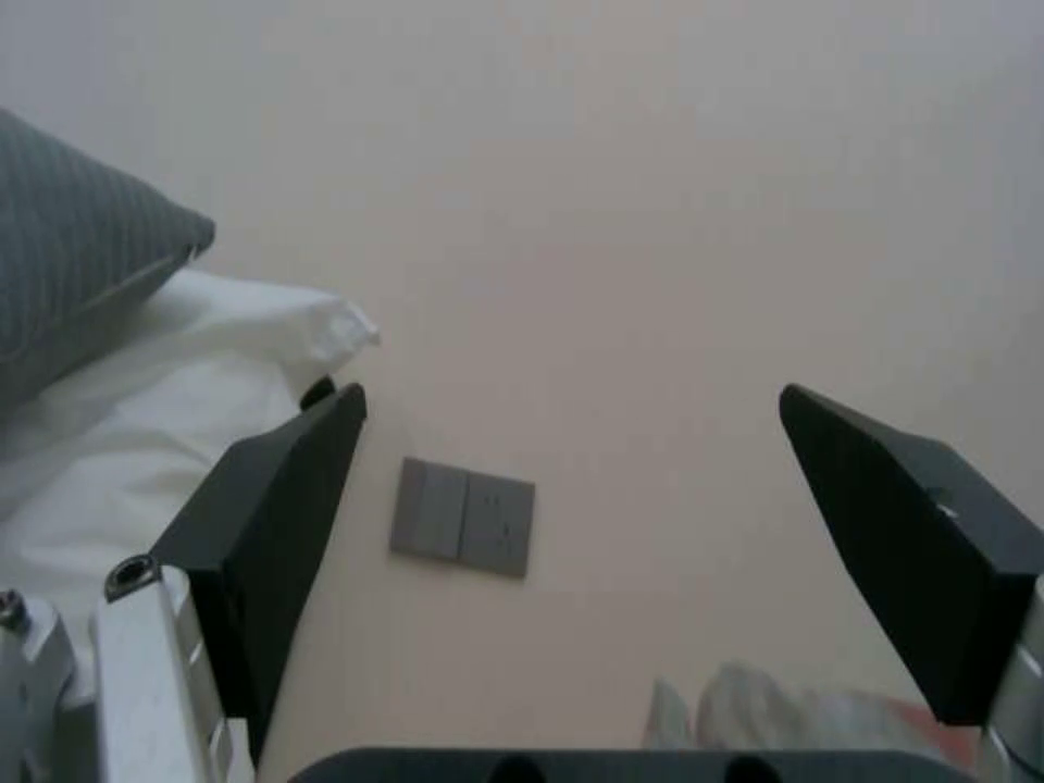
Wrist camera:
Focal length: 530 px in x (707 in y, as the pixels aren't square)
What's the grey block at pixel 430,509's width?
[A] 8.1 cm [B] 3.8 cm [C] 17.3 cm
A
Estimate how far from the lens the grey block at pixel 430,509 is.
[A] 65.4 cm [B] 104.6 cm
A
